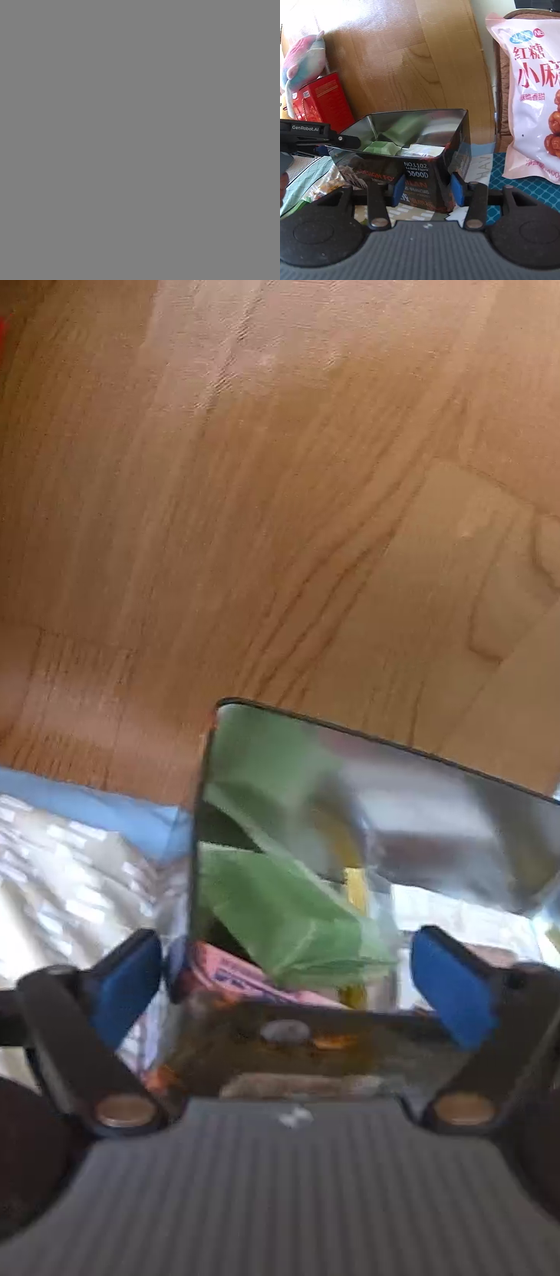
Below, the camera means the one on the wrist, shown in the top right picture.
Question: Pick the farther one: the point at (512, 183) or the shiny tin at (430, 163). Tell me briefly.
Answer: The more distant is the point at (512, 183).

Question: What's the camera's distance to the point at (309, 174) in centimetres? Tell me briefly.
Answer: Approximately 31.2 centimetres.

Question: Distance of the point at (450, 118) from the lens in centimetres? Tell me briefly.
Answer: 23.8 centimetres.

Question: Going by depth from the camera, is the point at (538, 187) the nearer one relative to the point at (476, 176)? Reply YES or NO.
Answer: YES.

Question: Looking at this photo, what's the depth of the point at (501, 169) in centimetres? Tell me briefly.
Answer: Approximately 20.2 centimetres.

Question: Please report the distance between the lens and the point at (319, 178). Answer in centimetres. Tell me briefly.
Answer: That's 29.6 centimetres.

